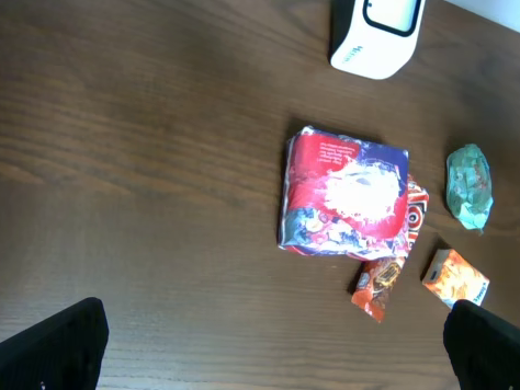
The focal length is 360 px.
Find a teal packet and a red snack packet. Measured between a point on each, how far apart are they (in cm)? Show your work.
Teal packet: at (470, 183), depth ≈ 44.2 cm
Red snack packet: at (382, 270), depth ≈ 38.8 cm
Difference across the image ≈ 15.9 cm
Depth difference = 44.2 - 38.8 = 5.4 cm
Distance = √(difference across the image² + depth difference²) = √(15.9² + 5.4²) = 16.8 cm
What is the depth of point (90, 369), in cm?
9.2
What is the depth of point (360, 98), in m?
0.442
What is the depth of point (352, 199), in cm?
34.1
